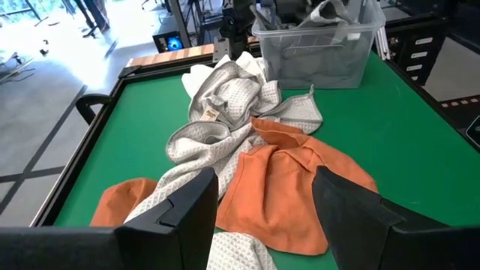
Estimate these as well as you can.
**Tell me whether the jaws would still fall short of the checked grey-and-white towel at 224,105 once pushed 15 cm along their axis.
Options: No | Yes**
Yes

**Tell me whether the jaws would still fall short of the rust orange towel at 289,187 once pushed 8.7 cm along their axis.
Options: Yes | No**
Yes

**To get the tool pointing straight at the rust orange towel at 289,187, which way do I go and by how much?
Options: right by 6 cm and down by 13 cm | right by 6 cm and up by 13 cm | left by 6 cm and down by 13 cm | left by 6 cm and up by 13 cm**
right by 6 cm and down by 13 cm

**Left or right: where is the checked grey-and-white towel at 224,105 relative to the jaws?
Options: left | right**
left

